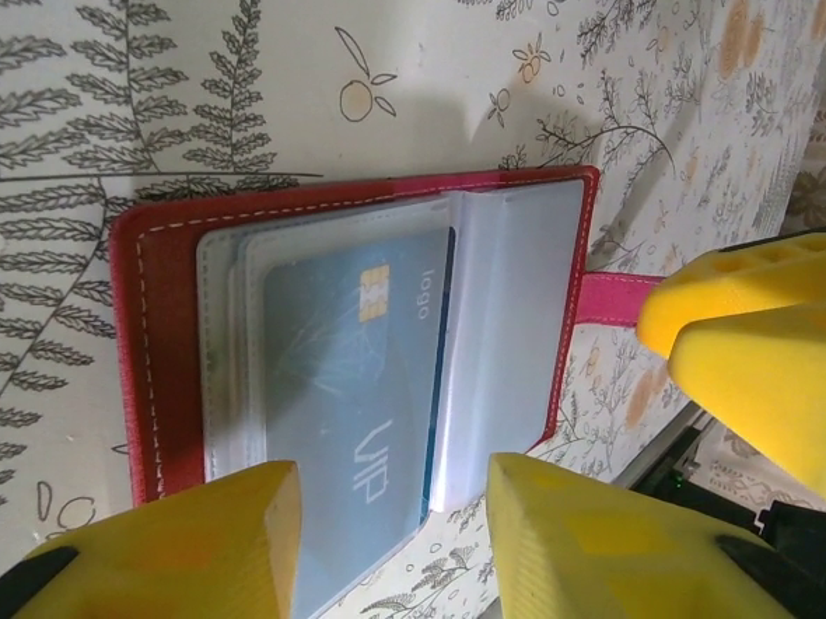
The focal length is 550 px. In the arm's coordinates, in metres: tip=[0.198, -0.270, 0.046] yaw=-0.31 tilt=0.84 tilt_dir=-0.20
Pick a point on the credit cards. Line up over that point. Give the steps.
Credit cards: pixel (352, 367)
Spot straight below the gripper: (312, 432)
Offset right in the image ≈ 0.011 m
Offset up in the image ≈ 0.010 m
Image right, in the arm's axes = (cos(yaw), sin(yaw)) = (cos(-0.31), sin(-0.31)) = (0.952, -0.305)
Image up, in the arm's axes = (-sin(yaw), cos(yaw)) = (0.305, 0.952)
Move = offset right × image right + offset up × image up = 0.011 × (0.952, -0.305) + 0.010 × (0.305, 0.952) = (0.014, 0.006) m
Target = tip + move = (0.198, -0.270) + (0.014, 0.006) = (0.212, -0.264) m
Distance to move = √(0.014² + 0.006²) = 0.015 m
Lined up before moving (within 0.02 m)? 0.015 < 0.02, so yes
